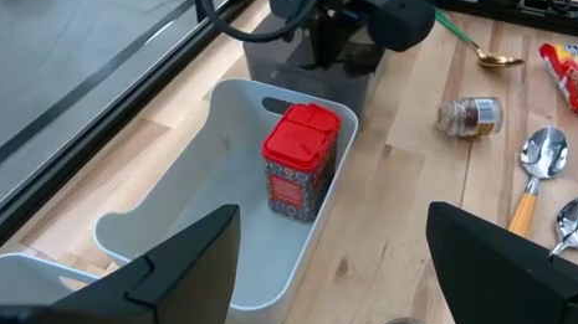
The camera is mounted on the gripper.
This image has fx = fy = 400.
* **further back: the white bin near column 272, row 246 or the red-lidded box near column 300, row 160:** The white bin
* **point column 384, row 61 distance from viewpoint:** 0.52 meters
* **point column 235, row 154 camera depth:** 0.42 meters
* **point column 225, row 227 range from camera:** 0.09 meters
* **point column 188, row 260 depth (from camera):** 0.07 meters
